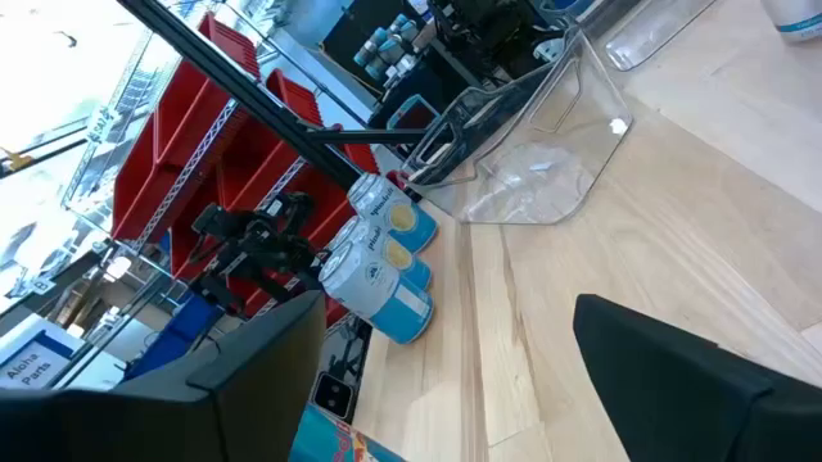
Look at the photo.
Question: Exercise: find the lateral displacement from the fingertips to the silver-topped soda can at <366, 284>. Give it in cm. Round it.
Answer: left 6 cm

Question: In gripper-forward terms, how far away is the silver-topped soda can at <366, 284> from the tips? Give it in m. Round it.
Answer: 0.29 m

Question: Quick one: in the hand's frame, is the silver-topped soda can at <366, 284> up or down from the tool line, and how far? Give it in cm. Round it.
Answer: down 14 cm

